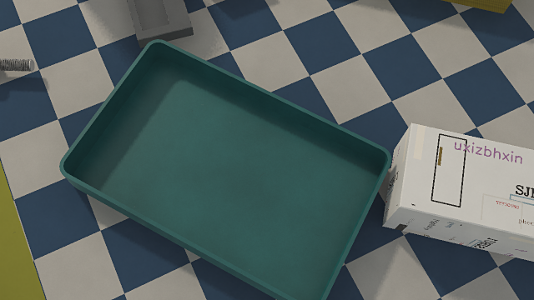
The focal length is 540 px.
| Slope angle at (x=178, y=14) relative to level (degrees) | 0 |
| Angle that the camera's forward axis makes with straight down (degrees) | 22 |
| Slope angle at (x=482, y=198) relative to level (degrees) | 0 |
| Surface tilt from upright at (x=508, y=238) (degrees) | 0 |
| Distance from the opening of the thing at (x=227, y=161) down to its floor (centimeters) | 2.3 |
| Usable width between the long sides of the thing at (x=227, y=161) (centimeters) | 12.6 |
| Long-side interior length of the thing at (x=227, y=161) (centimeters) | 20.6 |
